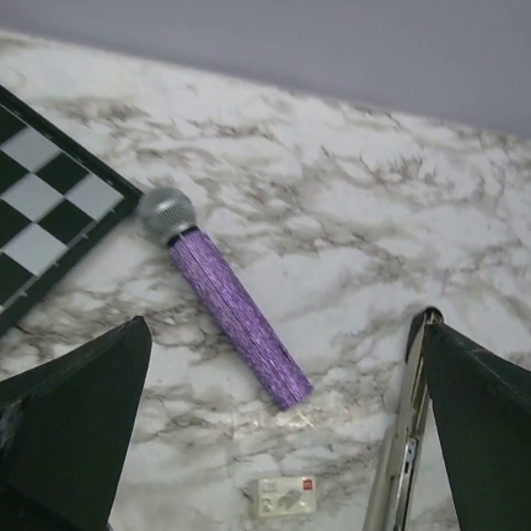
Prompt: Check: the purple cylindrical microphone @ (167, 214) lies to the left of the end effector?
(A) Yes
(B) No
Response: (A) Yes

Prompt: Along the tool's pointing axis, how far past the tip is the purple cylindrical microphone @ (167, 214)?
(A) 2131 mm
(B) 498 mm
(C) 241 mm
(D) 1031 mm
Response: (C) 241 mm

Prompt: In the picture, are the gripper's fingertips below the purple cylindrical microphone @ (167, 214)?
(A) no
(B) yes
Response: (B) yes

